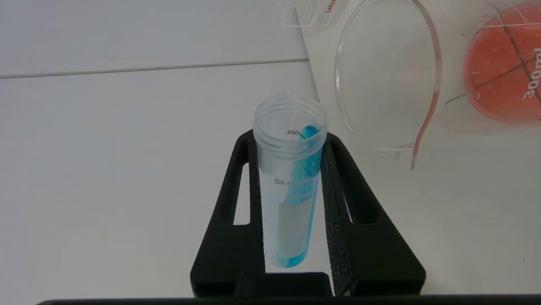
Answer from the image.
[request] Along the viewing direction, how far away is the spot at pixel (306, 14)? A rough figure will do. Tell me briefly.
[reply] Close to 33 cm.
[request] Give me the range from the camera to the spot at pixel (111, 250). A rough figure will do. Tell me briefly.
[reply] Somewhere near 33 cm.
[request] How far does the camera sit from the spot at pixel (148, 248)? A rough figure will do. Tell me briefly.
[reply] Estimated at 34 cm.
